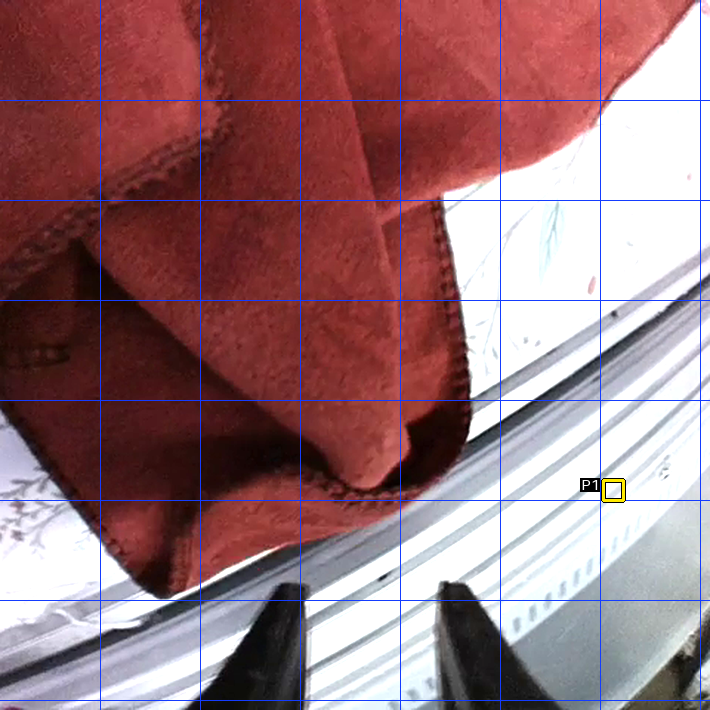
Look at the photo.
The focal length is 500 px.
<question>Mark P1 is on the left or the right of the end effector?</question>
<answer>Right</answer>
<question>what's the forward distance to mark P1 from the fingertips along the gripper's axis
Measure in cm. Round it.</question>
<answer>12 centimeters</answer>
